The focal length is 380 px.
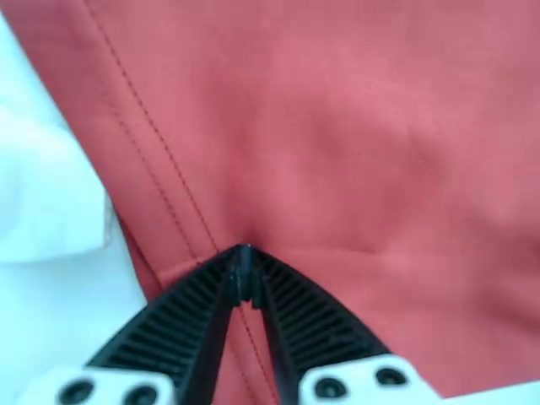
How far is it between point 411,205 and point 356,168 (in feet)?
0.08

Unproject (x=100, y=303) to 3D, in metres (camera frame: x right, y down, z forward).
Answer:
(-0.055, 0.033, 0.125)

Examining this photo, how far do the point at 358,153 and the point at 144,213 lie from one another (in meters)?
0.07

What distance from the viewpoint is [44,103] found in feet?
0.34

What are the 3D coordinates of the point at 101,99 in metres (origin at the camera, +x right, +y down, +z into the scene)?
(-0.047, -0.029, 0.107)

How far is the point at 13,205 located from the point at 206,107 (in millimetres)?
61

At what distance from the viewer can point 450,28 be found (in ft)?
0.40

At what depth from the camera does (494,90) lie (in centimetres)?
13.0

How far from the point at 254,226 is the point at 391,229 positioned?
4.9 centimetres

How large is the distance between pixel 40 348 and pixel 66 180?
0.07m

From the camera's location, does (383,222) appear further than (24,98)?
Yes

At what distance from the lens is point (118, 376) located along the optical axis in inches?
2.89

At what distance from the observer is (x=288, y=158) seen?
124 mm

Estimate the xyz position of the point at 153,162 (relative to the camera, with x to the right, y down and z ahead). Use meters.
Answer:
(-0.035, -0.012, 0.114)

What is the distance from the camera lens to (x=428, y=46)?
0.12 m

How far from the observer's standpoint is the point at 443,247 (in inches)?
5.56

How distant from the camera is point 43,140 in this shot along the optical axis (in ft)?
0.34

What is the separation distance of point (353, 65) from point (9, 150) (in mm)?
102

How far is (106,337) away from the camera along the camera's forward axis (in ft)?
0.43

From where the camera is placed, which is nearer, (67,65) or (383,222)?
(67,65)

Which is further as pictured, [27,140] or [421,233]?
[421,233]
